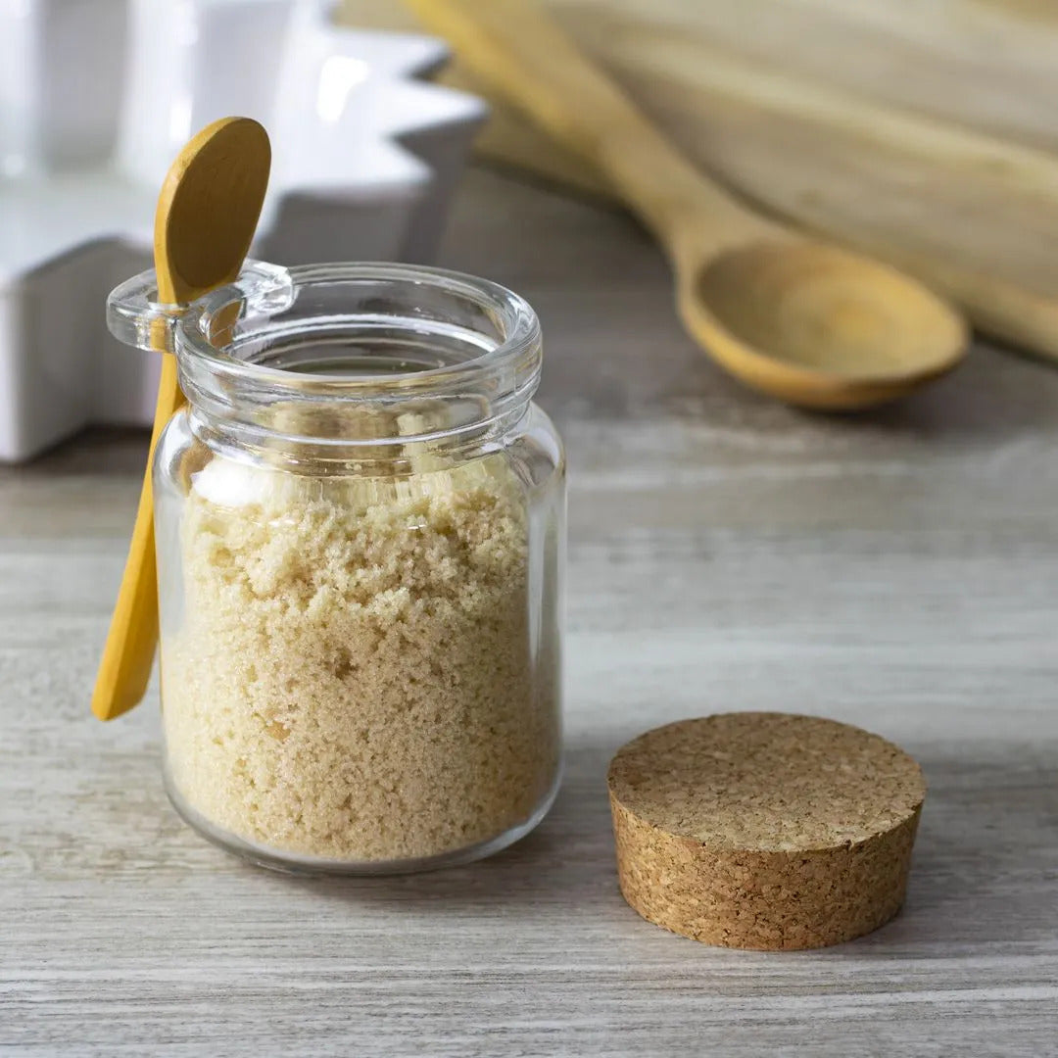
The cork stopper seen at column 764, row 828 lies at roughly 39 cm from the camera.
Along the camera's viewing axis, the spot at column 869, row 874 is 39 cm out.
Seen from the camera, the glass jar seen at column 355, row 564 lies at a depth of 38 cm.
Straight-line distance, the glass jar seen at column 355, row 564 to the cork stopper seen at column 764, row 828: 8 cm.
The distance of the spot at column 554, row 882 from the spot at column 869, row 874 is about 6 cm.
